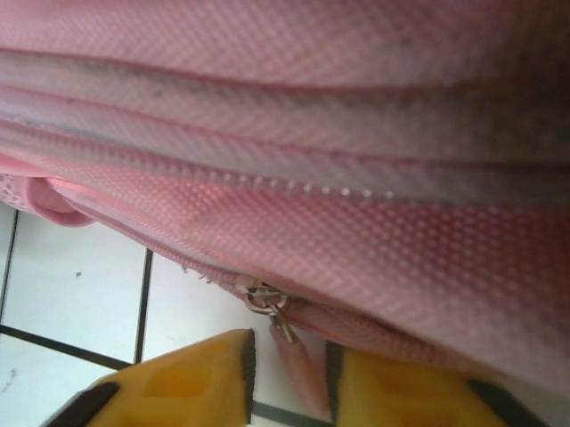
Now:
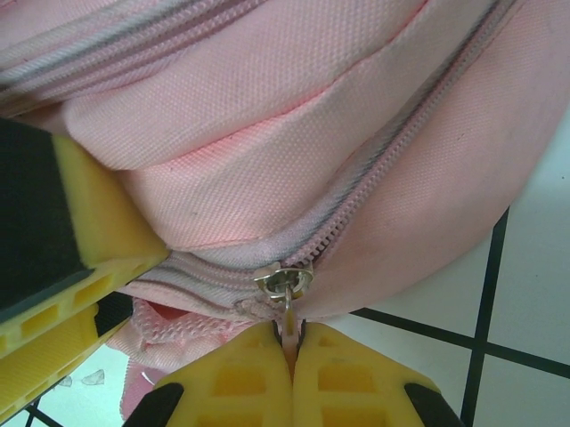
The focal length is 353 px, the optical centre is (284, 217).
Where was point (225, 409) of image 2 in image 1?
on the gripper
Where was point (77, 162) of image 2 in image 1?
moved
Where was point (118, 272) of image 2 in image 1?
moved
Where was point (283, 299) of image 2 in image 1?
moved
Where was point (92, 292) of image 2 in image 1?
moved
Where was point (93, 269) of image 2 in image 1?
moved
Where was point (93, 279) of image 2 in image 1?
moved
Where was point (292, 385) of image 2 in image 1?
on the gripper
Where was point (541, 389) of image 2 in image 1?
out of view
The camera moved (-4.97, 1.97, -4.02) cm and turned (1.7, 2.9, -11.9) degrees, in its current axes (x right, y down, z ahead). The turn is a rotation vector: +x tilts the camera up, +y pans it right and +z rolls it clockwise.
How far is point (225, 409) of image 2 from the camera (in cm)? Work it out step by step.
Match in image 1: it moves with the camera, so can't triangulate
Depth ≈ 5.8 cm
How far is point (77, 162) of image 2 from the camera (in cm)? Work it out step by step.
Match in image 1: it moved, so can't triangulate
Depth ≈ 7.7 cm
